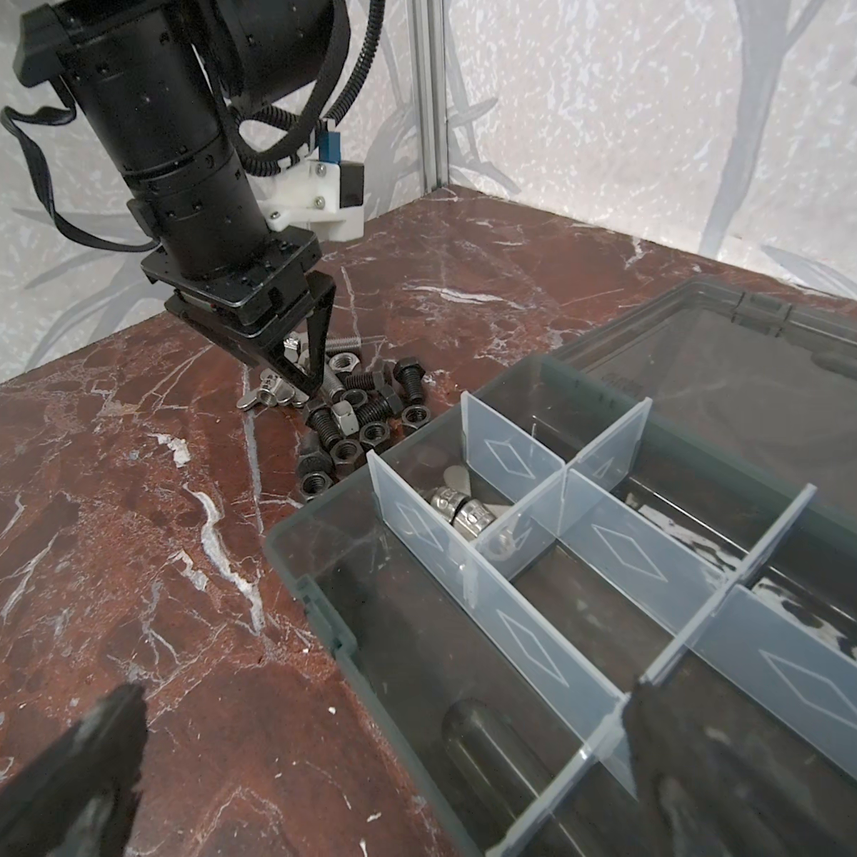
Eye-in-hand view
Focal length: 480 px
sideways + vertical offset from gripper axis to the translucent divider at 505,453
7.1 centimetres to the right / 4.1 centimetres down

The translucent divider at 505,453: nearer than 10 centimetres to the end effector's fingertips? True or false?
false

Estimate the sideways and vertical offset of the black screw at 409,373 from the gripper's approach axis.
2.6 centimetres to the right / 3.8 centimetres down

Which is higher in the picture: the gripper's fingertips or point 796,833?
the gripper's fingertips

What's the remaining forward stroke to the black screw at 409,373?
27.6 centimetres

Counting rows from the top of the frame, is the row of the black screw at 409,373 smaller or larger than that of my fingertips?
smaller

